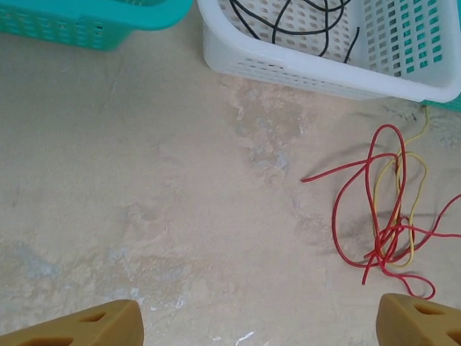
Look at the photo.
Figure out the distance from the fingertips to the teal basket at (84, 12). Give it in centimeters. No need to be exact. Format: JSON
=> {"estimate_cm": 18}
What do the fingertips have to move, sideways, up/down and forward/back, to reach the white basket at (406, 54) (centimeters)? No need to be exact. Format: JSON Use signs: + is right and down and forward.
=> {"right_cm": 16, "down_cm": -4, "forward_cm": 32}
